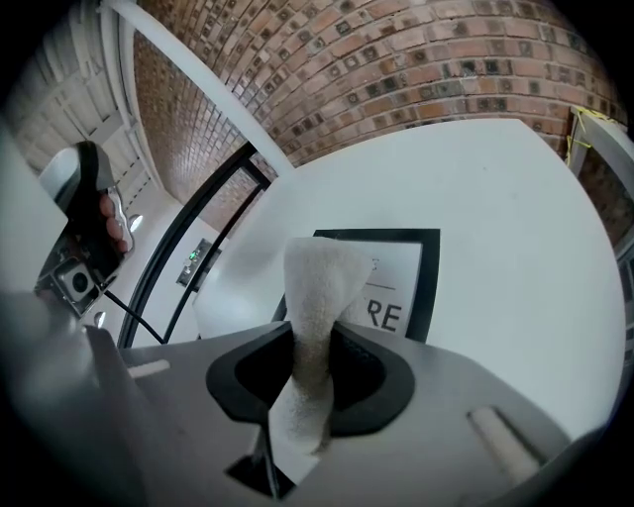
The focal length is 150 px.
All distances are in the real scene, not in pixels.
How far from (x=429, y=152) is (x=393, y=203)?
13.8cm

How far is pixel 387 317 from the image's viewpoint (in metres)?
0.11

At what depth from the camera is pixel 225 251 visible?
46.1cm

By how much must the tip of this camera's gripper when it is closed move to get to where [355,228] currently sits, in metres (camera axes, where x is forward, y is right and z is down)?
(0.082, 0.055, -0.078)

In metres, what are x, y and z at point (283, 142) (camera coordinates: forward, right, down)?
(0.732, -0.196, -0.599)

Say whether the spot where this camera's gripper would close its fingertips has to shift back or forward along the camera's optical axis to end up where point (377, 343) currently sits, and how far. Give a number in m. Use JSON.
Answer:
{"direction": "back", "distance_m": 0.039}

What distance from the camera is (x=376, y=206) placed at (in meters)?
0.19

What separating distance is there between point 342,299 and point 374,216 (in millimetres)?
123

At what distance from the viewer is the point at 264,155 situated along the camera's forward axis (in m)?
0.65

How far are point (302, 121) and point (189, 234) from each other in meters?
4.42

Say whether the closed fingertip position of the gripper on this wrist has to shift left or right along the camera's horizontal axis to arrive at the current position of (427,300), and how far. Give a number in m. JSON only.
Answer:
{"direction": "right", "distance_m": 0.091}

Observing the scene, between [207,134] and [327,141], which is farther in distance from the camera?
[207,134]

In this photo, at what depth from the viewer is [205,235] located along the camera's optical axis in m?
3.68

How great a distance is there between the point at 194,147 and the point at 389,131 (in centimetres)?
167.0

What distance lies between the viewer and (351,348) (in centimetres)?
7.3

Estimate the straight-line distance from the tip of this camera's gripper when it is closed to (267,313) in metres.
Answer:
0.11

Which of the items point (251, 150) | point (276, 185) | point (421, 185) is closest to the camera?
point (421, 185)

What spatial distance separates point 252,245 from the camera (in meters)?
0.35

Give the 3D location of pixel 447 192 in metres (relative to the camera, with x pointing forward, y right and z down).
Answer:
(0.139, 0.154, -0.066)

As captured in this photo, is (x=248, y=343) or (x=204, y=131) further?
(x=204, y=131)

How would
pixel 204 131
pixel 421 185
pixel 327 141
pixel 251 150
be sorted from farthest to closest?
pixel 204 131 → pixel 251 150 → pixel 327 141 → pixel 421 185

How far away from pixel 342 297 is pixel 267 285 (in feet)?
0.51

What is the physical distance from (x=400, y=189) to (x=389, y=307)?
15.7 centimetres

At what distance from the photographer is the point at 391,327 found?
101mm

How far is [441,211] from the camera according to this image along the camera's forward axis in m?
0.13

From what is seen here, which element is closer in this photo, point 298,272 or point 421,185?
point 298,272

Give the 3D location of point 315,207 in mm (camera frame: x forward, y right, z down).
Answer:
(276, -5, -76)
